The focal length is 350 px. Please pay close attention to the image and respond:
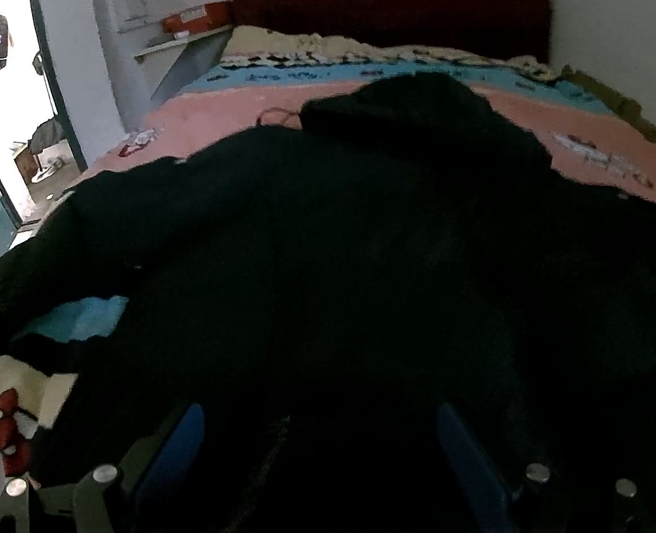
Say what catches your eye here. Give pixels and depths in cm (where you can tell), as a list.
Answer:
- large black hooded jacket [353,243]: 25.1 cm
- dark red headboard [387,3]

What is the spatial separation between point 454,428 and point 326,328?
104 millimetres

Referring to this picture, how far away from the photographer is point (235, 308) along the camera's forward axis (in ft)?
0.664

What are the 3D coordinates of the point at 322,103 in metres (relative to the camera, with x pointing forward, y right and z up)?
(0.376, -0.005, 0.194)

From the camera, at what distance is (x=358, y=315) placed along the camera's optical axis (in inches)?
7.71

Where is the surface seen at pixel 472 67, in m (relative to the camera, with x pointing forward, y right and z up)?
(1.038, 0.525, 0.745)

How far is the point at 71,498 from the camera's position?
0.167 feet

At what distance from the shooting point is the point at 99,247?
241 millimetres

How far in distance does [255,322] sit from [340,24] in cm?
151.5

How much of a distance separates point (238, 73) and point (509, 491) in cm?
125.1

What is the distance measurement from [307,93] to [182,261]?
643 mm

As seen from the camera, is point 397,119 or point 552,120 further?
point 552,120

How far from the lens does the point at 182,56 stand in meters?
1.141

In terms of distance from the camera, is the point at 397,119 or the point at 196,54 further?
the point at 196,54

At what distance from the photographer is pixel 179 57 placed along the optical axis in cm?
108.2

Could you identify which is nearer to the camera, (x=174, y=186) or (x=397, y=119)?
(x=174, y=186)

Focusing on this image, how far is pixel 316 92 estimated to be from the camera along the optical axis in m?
0.757

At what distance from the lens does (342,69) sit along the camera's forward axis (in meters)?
0.988
